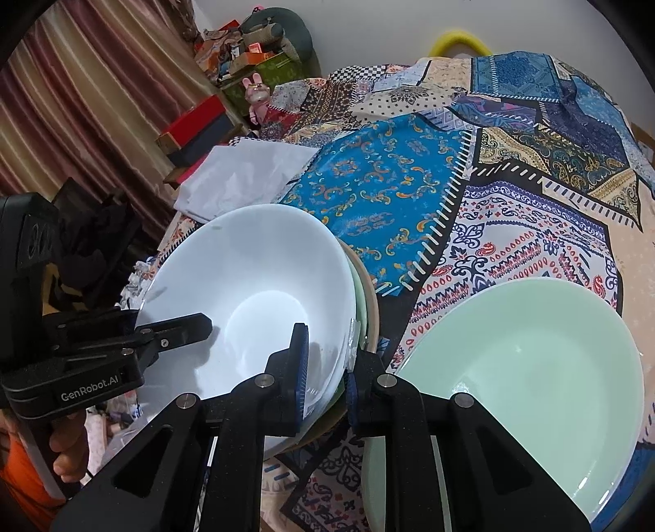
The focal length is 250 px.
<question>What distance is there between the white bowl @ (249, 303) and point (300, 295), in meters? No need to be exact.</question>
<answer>0.04</answer>
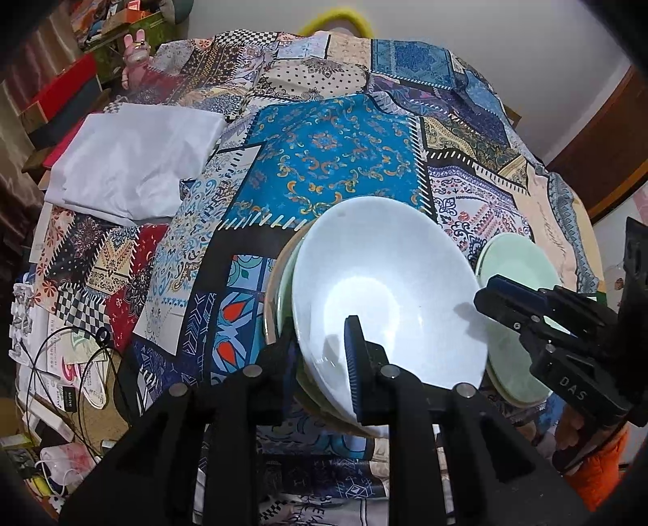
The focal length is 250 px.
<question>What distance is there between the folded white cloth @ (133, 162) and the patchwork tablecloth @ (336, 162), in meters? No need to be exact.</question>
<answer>0.43</answer>
